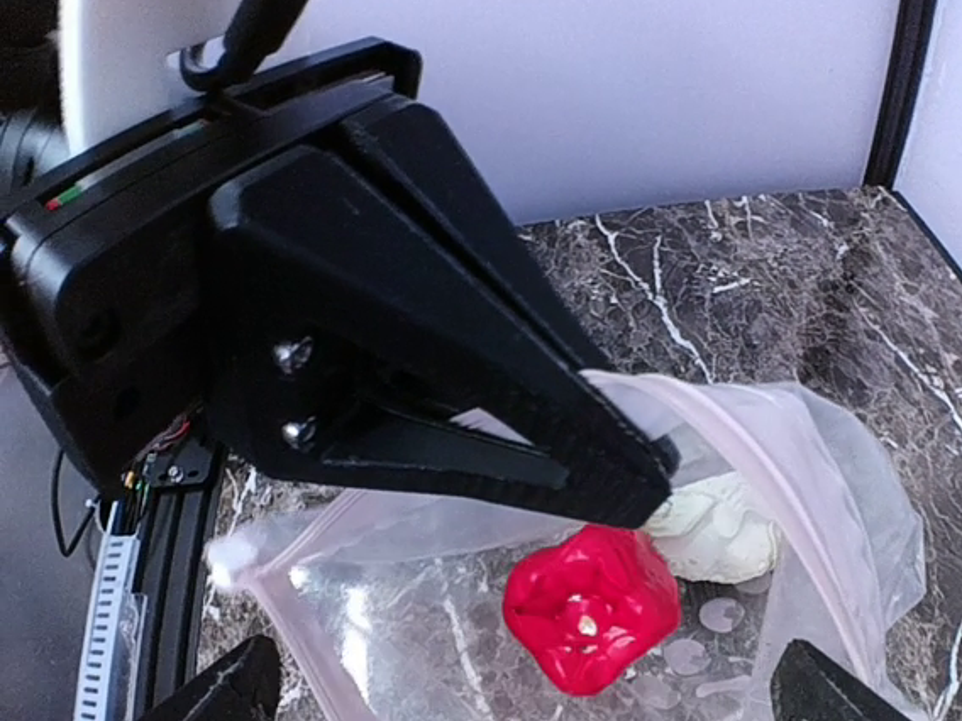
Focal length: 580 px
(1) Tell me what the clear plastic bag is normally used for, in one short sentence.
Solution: It is normally used to hold and store things such as food.
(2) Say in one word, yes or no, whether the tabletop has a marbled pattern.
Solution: Yes
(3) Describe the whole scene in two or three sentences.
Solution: A black robot gripper reaches over a dark marbled surface with white veins and holds the edge of an open, clear plastic bag with pale pink edging. A shiny red pepper and a pale, crumpled-looking whitish item are at the bag. Behind them is a plain light-coloured wall, and the tips of another black gripper show at the bottom edge.
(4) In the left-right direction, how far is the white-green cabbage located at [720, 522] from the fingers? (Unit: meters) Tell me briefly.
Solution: 0.102 meters to the right, more or less.
